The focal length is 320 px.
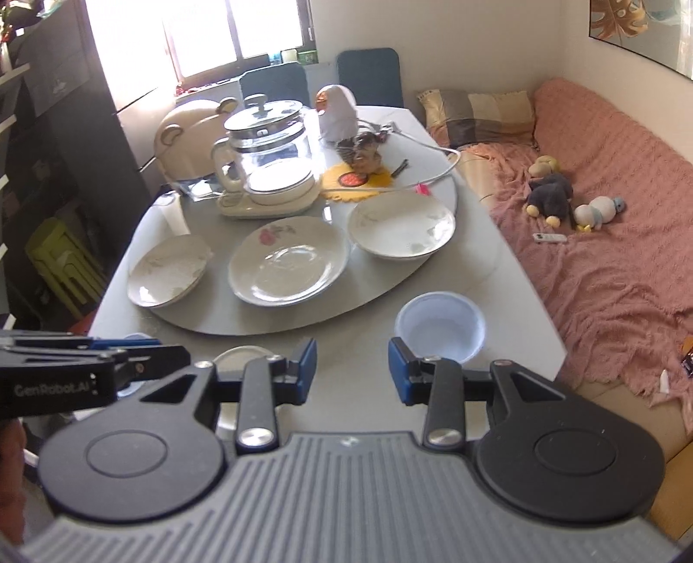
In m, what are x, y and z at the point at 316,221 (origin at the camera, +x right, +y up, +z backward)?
(-0.059, 0.082, -0.562)

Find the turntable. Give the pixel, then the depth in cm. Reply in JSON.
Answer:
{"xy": [277, 323], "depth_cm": 46.1}

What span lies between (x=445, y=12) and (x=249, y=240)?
1756mm

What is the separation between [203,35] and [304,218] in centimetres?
175.5

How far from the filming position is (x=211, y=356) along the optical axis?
44.8 centimetres

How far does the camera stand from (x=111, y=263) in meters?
1.630

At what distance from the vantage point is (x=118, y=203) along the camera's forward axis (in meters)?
1.426

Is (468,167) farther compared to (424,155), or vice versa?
(468,167)

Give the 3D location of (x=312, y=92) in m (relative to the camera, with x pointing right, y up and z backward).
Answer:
(-0.214, 1.003, -1.632)

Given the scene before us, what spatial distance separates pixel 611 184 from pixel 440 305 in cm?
133.6

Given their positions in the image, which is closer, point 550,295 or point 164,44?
point 550,295

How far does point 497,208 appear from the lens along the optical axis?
122.0 centimetres

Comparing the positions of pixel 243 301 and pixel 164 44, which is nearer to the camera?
pixel 243 301

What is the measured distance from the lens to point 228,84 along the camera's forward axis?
59.33 inches

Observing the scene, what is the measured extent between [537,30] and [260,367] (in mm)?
2292

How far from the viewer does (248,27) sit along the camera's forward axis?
4.671 ft

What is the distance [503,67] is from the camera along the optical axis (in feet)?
5.023

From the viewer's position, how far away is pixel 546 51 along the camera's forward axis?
4.623 ft
